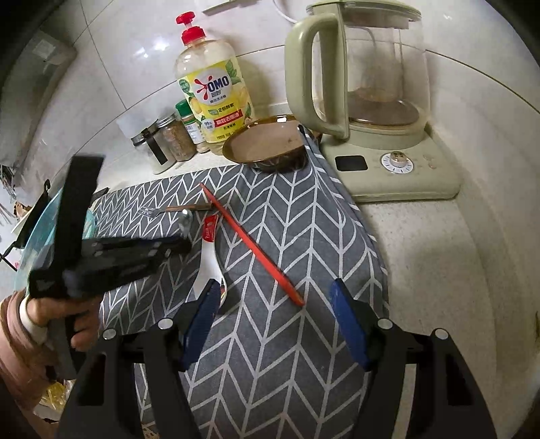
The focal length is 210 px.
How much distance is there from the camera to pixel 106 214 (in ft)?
1.150

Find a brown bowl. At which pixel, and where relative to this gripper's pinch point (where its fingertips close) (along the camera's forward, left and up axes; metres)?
[267, 145], offset (0.170, 0.014, 0.165)

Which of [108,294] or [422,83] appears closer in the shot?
[422,83]

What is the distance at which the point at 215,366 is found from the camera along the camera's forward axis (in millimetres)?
142

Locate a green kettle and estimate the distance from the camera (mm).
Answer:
(368, 84), 210 mm

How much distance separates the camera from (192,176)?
313mm

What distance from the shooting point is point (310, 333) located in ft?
0.474

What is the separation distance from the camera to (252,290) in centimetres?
17.8

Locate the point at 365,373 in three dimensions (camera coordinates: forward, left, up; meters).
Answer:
(0.112, -0.065, -0.104)

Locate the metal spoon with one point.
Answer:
(186,218)

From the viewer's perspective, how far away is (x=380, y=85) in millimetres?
200

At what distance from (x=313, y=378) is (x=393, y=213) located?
0.172 meters

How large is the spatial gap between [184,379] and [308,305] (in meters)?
0.133

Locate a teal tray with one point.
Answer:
(37, 230)

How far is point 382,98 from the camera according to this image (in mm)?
202

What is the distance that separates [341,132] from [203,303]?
0.695 ft

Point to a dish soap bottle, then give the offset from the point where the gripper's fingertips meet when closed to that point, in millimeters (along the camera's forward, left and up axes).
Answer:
(213, 91), offset (116, 92, 239)

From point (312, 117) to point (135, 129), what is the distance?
1.097 ft

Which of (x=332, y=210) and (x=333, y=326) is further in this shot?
(x=332, y=210)

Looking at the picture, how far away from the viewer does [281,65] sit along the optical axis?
0.275m

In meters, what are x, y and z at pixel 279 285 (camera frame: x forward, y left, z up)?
(0.175, -0.004, -0.049)

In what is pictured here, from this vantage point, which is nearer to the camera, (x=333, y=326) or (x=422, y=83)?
(x=333, y=326)
